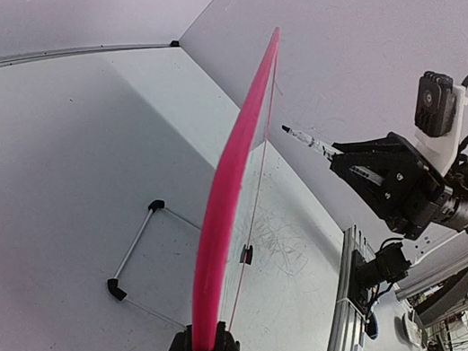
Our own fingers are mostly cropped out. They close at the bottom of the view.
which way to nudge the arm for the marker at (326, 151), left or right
right
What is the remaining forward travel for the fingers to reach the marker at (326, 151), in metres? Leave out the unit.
0.172
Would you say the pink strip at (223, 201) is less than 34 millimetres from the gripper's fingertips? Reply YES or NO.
NO.
